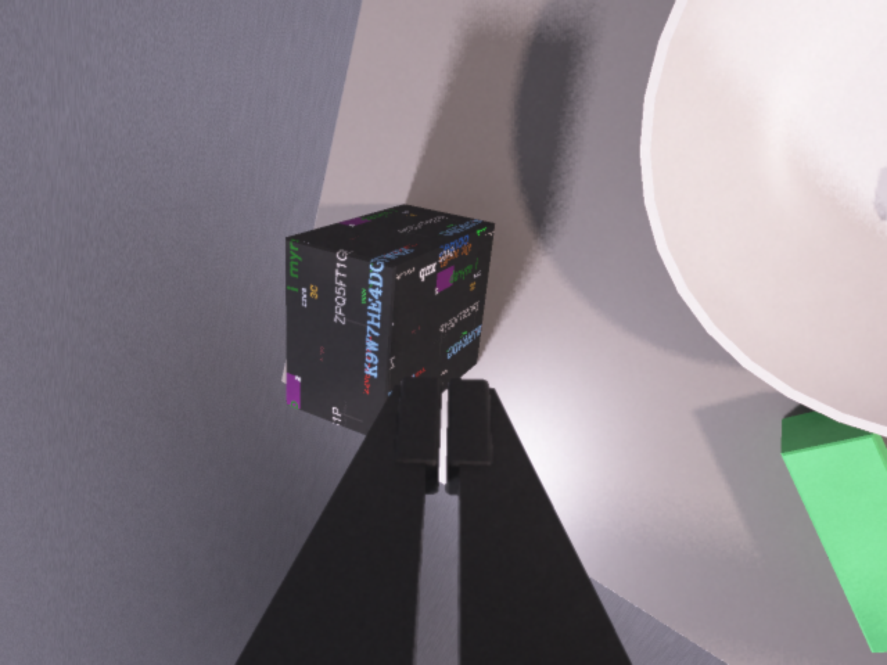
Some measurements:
The block located at (846, 507) — how far ahead of the fingertips along the approach axis?
(a) 4.9 cm
(b) 6.9 cm
(c) 3.4 cm
(d) 9.7 cm
Answer: (b) 6.9 cm
Is the block located at (846, 507) left or right of the robot hand?
(a) right
(b) left
Answer: (a) right
How far apart are the fingertips and the box located at (381, 308)?
(a) 11.4 cm
(b) 5.5 cm
Answer: (a) 11.4 cm
Should the TCP slide left or right to align with the surface at (862, 49)?
(a) left
(b) right
Answer: (b) right
How far does the TCP still need to travel forward to reach the level of the surface at (523, 61)?
(a) 8.7 cm
(b) 40.5 cm
(c) 4.1 cm
(d) 18.8 cm
Answer: (d) 18.8 cm
In the direction the gripper is pointing, how far off is the surface at (862, 49)?
(a) 26.1 cm
(b) 13.5 cm
(c) 6.9 cm
Answer: (b) 13.5 cm
Say whether the arm needs to shift left or right to align with the surface at (519, 204).
(a) left
(b) right
Answer: (b) right
Should the hand be moved left or right to match up with the surface at (523, 61)?
(a) left
(b) right
Answer: (b) right
